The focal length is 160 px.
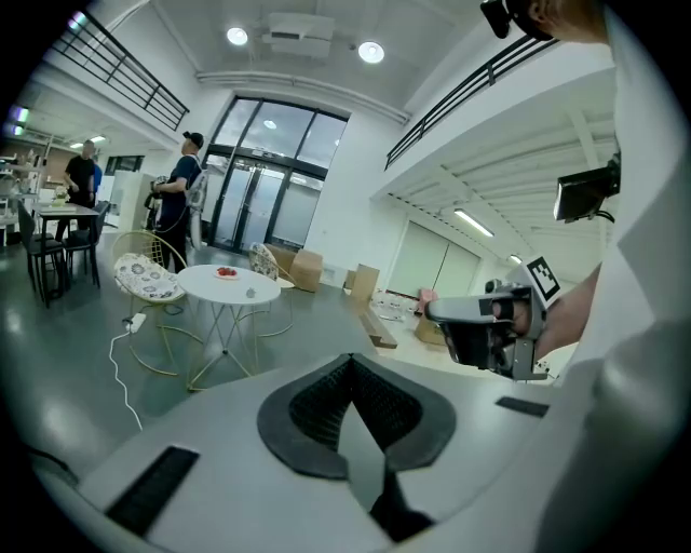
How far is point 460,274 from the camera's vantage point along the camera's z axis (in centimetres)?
516.0

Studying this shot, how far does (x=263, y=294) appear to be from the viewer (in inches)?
27.39

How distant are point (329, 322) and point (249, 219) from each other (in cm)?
350.6

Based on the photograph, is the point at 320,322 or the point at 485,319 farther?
the point at 320,322

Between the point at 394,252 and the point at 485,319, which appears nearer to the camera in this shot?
the point at 485,319

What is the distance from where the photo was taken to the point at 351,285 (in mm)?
4283

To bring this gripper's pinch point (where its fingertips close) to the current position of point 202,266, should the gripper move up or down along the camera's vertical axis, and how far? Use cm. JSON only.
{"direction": "up", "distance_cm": 11.0}

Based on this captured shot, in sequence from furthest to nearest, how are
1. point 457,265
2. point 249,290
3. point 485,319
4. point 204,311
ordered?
point 457,265 > point 204,311 > point 249,290 > point 485,319

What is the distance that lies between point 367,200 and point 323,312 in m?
3.03

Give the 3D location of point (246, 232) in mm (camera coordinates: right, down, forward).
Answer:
(-2628, -1158, 3830)

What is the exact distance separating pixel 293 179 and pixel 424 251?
422.3 centimetres

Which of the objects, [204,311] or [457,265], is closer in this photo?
[204,311]

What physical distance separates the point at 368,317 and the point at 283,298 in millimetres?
1591

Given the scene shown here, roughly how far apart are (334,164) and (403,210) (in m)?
2.16

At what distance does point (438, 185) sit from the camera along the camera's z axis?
2.51 metres

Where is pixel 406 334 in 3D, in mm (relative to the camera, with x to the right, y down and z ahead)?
(1258, 1215, 3220)

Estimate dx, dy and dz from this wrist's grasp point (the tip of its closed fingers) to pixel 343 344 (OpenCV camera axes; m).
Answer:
(-0.039, 0.694, 1.621)

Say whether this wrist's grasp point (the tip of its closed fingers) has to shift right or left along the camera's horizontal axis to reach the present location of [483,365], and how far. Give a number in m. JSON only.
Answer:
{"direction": "right", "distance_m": 0.192}

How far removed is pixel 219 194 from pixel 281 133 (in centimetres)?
231.0

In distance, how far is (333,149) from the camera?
12.092ft

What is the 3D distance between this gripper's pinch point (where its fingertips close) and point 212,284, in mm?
755

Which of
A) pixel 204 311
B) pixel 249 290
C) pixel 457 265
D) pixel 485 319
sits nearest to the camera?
pixel 485 319

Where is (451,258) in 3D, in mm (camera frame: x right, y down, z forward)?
(3554, -610, 4952)

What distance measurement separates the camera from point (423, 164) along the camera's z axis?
1.85 m

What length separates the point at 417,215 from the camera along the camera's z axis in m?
4.29

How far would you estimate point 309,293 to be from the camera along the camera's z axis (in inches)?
119.93

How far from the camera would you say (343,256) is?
13.478 feet
